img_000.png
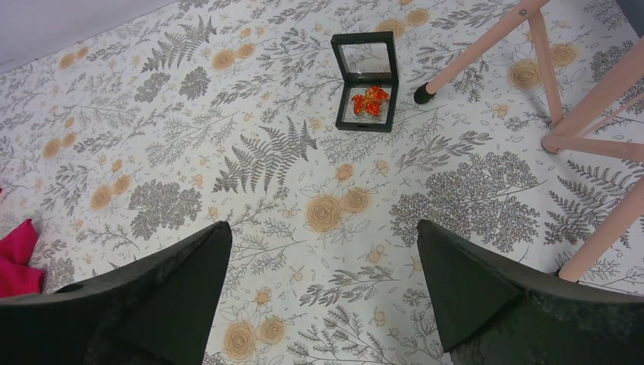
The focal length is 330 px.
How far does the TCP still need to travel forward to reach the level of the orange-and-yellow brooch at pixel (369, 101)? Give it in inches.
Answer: around 10.0 inches
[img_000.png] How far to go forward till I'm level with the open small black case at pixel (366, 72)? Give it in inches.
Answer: around 12.3 inches
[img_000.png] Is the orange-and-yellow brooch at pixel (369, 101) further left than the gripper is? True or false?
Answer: false
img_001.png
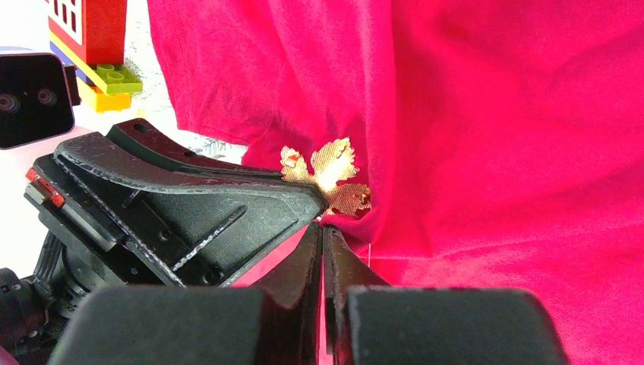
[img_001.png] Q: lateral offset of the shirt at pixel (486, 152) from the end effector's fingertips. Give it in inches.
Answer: right: 3.0 inches
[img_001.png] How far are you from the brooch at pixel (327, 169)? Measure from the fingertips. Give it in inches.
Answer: around 1.0 inches
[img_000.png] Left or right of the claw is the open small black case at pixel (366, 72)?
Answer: right
